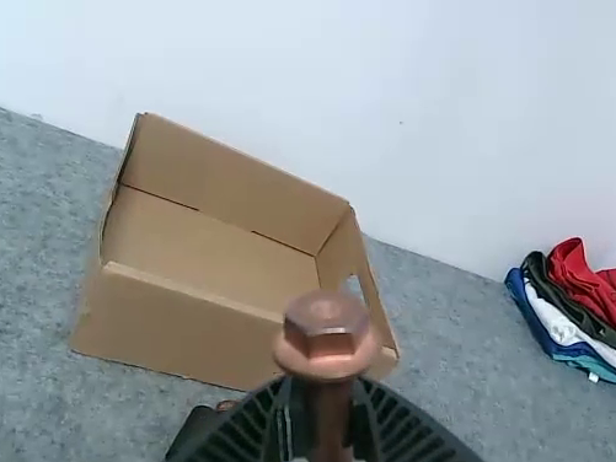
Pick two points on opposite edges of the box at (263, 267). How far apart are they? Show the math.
True span ~ 20.4 cm
Edges: (100, 230), (378, 294)
Span in pixels = sqrt((378 - 100)**2 + (294 - 230)**2) = 285 px
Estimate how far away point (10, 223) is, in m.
0.352
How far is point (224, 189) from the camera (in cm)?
45.6
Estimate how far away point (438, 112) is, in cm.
55.3
